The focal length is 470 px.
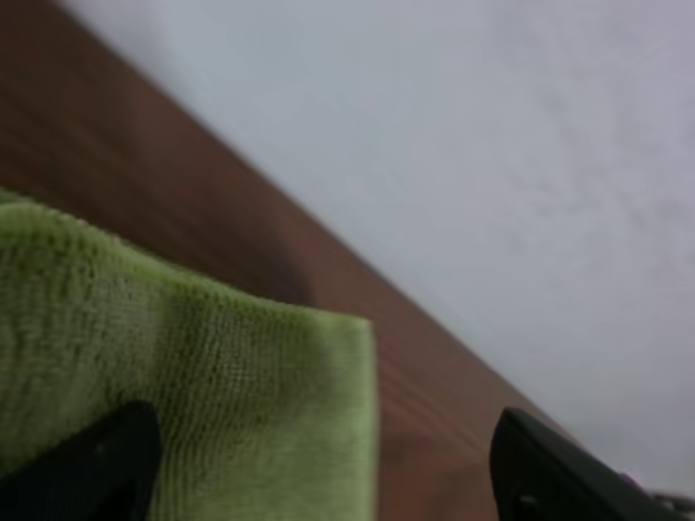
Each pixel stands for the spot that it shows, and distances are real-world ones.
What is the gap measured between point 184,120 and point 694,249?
25.1 cm

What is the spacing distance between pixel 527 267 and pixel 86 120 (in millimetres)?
230

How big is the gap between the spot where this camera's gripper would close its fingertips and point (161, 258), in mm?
66

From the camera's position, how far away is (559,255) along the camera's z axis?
256 millimetres

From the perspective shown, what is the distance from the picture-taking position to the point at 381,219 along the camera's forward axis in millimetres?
232

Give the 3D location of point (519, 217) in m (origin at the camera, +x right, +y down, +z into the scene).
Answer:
(0.082, -0.020, 0.229)

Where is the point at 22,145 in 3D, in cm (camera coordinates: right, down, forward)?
(-7.4, -2.6, 10.2)

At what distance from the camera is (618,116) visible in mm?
171

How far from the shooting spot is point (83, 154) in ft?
0.37

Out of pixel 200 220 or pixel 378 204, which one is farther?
pixel 378 204

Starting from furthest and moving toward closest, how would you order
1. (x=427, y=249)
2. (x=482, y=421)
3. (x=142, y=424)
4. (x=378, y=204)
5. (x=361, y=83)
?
(x=482, y=421), (x=427, y=249), (x=378, y=204), (x=361, y=83), (x=142, y=424)

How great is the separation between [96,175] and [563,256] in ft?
0.75

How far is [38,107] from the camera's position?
0.348 feet

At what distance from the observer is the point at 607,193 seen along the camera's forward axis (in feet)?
0.69

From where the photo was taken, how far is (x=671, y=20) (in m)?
0.14

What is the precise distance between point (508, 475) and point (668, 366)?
1.258ft

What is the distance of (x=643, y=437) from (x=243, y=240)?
66.7cm

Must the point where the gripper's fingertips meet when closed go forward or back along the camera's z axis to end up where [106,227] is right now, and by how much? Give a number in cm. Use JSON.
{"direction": "forward", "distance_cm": 2.1}

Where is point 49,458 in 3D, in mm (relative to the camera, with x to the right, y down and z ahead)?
(-43, 29, 65)

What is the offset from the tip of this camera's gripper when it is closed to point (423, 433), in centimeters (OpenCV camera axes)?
(4.5, 5.5, 14.9)

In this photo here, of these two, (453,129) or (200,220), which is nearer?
(200,220)

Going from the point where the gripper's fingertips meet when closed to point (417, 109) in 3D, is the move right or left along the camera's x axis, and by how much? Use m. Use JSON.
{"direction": "right", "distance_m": 0.032}

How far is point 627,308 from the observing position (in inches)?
12.06

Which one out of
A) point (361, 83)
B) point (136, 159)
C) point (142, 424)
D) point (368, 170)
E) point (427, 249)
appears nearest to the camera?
point (142, 424)

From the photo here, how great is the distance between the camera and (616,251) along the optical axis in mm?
248

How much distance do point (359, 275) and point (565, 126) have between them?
10.2 centimetres

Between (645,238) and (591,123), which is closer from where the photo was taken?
(591,123)
